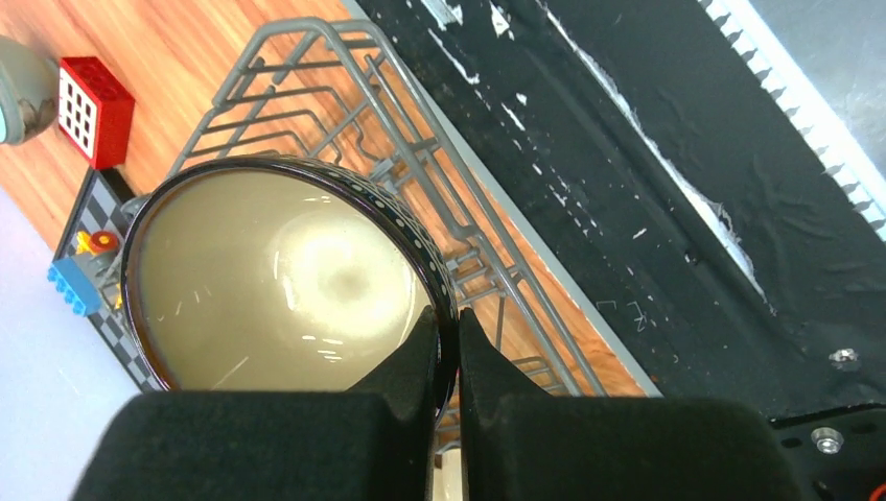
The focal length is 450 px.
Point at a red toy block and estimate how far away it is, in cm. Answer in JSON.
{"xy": [96, 104], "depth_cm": 43.6}
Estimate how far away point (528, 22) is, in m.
0.25
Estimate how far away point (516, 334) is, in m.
0.34
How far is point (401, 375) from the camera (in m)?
0.09
